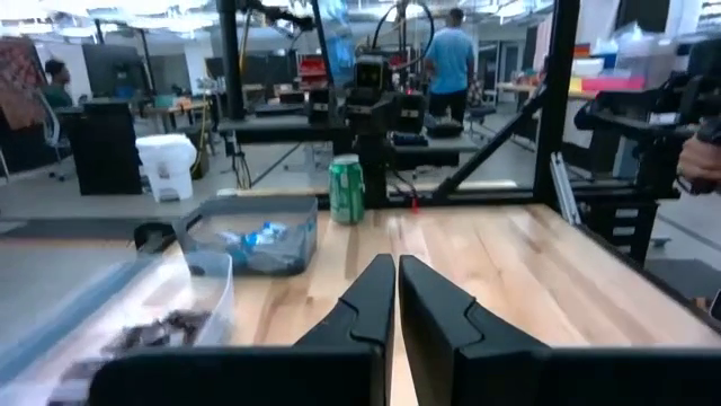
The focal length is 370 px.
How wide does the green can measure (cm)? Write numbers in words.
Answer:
seven centimetres
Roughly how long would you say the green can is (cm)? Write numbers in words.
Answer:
thirteen centimetres
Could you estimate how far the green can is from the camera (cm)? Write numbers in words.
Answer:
sixty-eight centimetres
